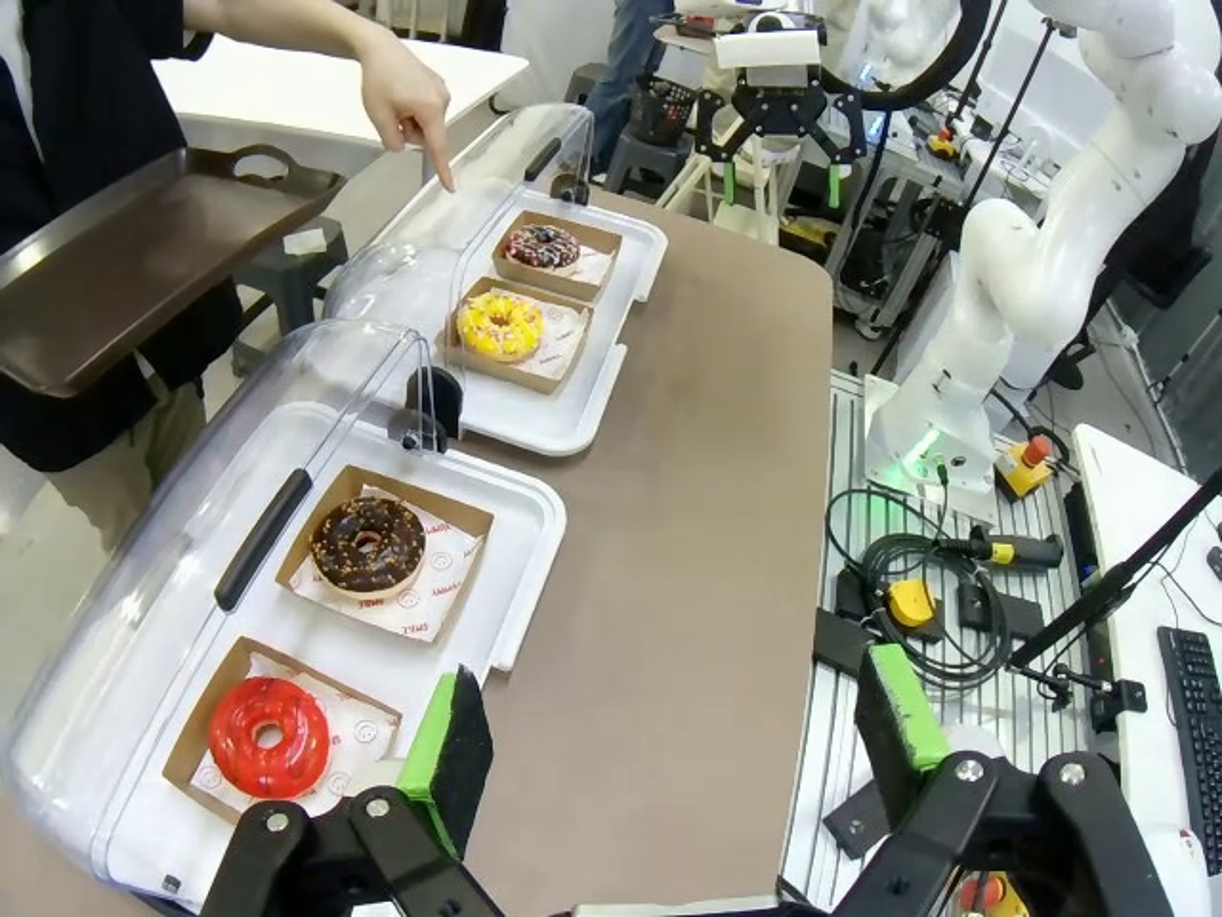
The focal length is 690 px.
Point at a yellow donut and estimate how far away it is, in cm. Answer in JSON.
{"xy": [499, 323], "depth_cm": 73.6}
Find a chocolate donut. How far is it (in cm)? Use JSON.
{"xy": [367, 545], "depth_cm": 53.7}
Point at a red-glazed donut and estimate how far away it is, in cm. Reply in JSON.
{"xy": [281, 772], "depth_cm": 40.5}
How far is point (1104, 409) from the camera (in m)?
2.470
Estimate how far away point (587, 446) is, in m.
0.660
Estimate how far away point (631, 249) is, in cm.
90.4
